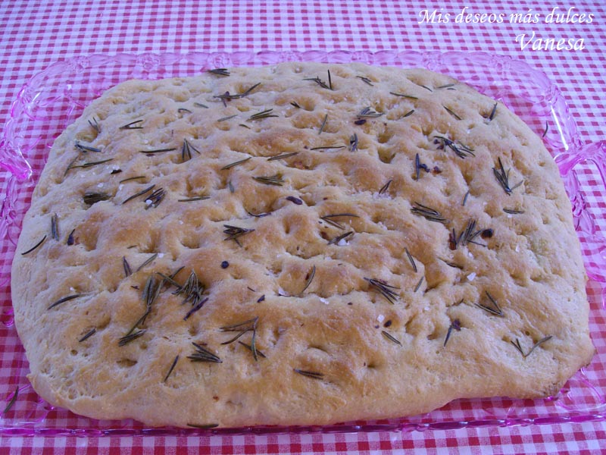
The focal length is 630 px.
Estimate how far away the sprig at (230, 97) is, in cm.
44.6
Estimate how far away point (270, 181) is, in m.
0.424
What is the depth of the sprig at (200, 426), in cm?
38.2
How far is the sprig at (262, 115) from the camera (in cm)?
46.4
